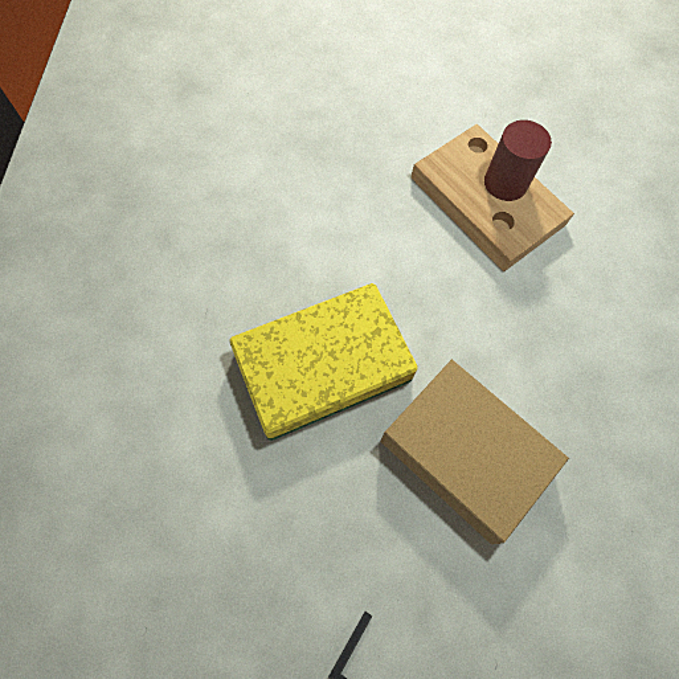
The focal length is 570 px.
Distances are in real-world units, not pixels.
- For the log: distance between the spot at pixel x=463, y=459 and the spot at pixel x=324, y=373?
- 10.4 cm
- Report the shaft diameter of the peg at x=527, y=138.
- 3.5 cm
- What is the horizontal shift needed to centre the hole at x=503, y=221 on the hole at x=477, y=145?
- 7.4 cm
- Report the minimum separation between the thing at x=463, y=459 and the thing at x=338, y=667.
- 8.2 cm
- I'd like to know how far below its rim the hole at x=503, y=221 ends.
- 1.1 cm
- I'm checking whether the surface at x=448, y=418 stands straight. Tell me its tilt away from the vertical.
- 90°
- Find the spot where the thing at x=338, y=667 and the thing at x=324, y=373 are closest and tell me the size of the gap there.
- 11.9 cm
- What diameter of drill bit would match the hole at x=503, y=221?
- 1.7 cm
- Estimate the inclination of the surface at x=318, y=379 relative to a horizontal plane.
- 0°
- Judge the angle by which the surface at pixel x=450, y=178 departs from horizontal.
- 0°
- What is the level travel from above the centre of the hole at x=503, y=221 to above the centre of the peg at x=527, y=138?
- 3.6 cm
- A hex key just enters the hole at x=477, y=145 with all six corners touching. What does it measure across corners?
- 1.6 cm
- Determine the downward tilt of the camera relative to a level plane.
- 69°
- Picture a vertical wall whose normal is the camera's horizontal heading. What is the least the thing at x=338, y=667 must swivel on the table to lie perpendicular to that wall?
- 29°
